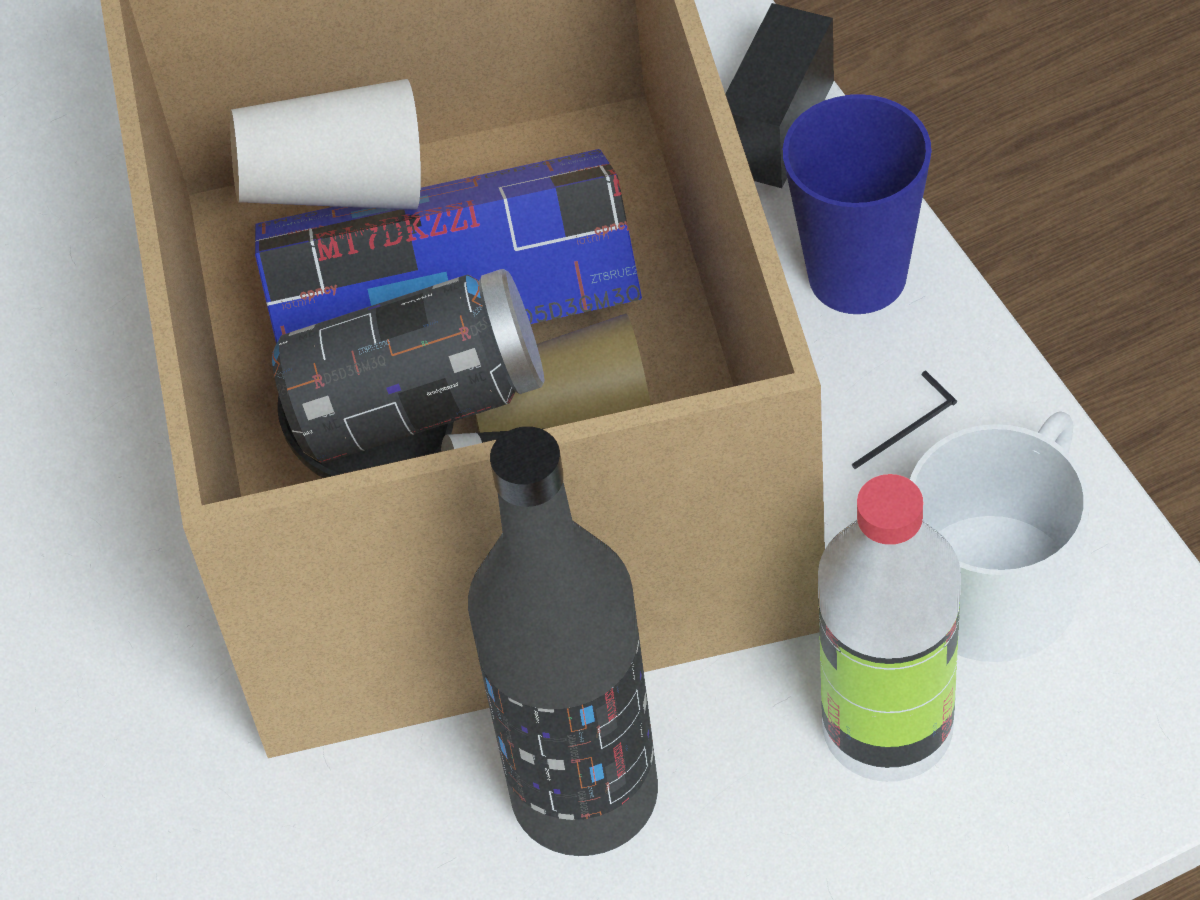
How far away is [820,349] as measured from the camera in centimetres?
158.6

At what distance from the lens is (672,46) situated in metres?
1.501

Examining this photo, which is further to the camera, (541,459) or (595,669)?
(595,669)

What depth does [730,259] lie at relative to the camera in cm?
145.6

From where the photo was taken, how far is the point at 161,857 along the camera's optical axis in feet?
4.712

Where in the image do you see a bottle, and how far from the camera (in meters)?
(561, 662), 1.264 meters

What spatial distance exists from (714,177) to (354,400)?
0.716ft

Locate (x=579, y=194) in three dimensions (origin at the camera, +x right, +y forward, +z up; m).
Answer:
(-0.011, 1.531, 0.139)

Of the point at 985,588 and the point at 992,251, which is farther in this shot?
the point at 992,251

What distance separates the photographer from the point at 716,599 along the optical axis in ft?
4.701

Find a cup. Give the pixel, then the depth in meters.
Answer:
(330, 149), 1.500 meters

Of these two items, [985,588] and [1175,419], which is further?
[1175,419]

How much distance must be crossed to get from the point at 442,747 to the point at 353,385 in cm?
19.8

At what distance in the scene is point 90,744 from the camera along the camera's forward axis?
1.477 m

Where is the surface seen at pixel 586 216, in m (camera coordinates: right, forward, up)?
(-0.007, 1.535, 0.127)

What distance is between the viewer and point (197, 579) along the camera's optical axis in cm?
153.1

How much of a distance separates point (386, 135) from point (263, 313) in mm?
174

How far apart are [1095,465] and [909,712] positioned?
22.9cm

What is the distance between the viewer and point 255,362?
5.279 feet
